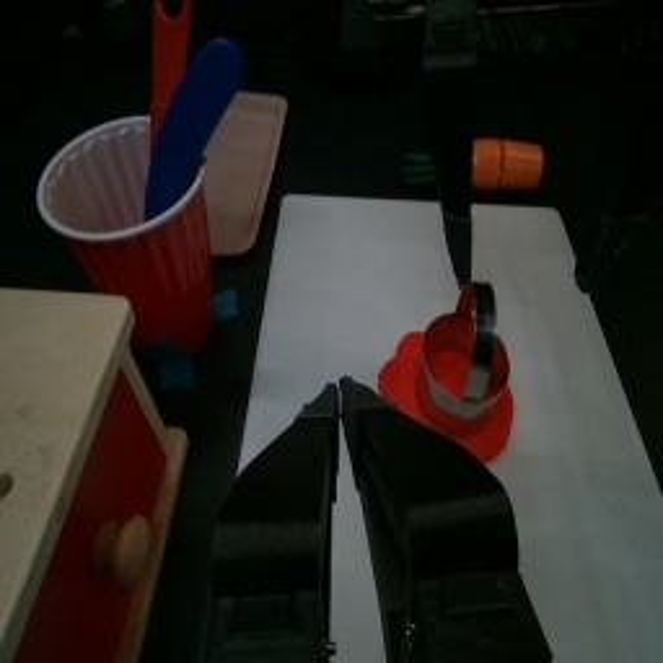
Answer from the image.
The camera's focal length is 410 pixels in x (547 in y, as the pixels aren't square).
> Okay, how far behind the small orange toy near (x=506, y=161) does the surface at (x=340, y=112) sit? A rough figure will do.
about 94 mm
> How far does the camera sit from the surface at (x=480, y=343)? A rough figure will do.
about 221 mm
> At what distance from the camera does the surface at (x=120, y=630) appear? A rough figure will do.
about 210 mm
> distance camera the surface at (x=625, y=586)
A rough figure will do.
about 231 mm
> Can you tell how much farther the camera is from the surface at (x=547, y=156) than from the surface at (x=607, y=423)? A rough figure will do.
about 162 mm
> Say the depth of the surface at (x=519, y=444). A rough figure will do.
about 274 mm
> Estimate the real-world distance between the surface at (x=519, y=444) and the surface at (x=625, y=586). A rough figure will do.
about 80 mm
